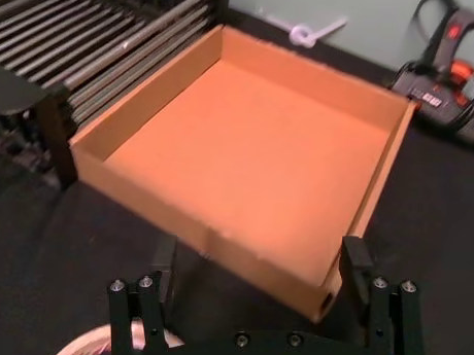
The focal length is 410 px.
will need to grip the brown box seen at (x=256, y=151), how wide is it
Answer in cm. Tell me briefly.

Width-wise, the brown box seen at (x=256, y=151) comes in at 20.1 cm.

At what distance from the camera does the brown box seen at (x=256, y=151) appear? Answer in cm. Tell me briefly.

The estimated depth of the brown box seen at (x=256, y=151) from the camera is 34.1 cm.

